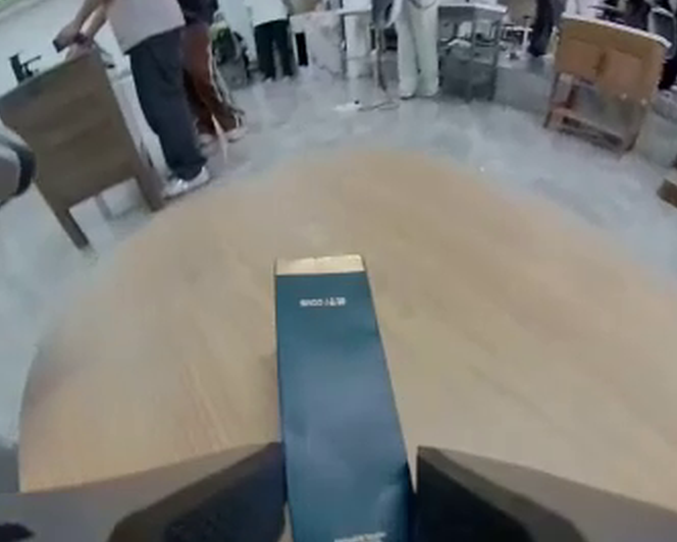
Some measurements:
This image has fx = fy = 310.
depth of the point at (394, 131) The depth is 172.1 cm.
Estimate depth: the box at (345, 447). 9.2 cm or so.
Give me the range from the camera to the point at (339, 147). Maybe 159.8 cm.
